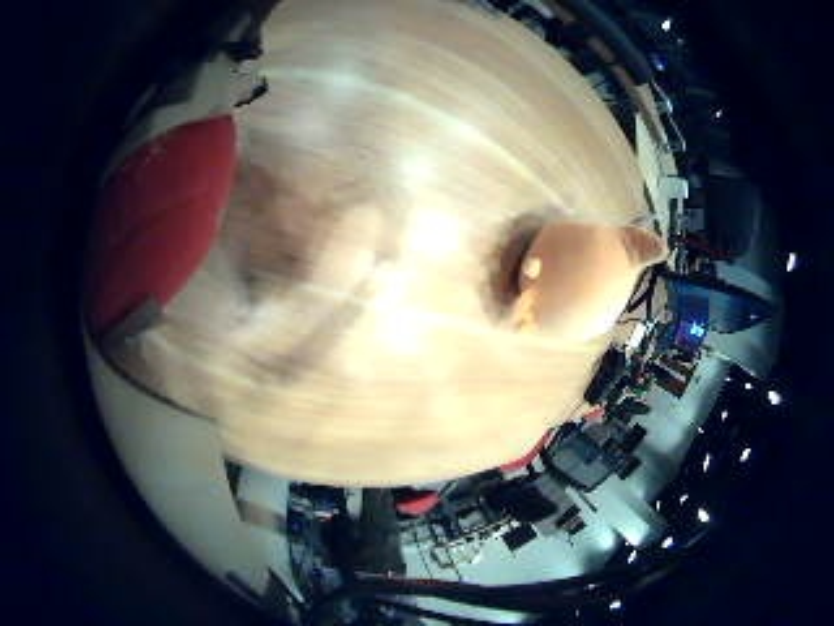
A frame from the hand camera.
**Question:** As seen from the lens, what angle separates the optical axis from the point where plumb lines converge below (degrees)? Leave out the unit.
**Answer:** 27

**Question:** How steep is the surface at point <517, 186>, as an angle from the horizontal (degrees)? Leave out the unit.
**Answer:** 0

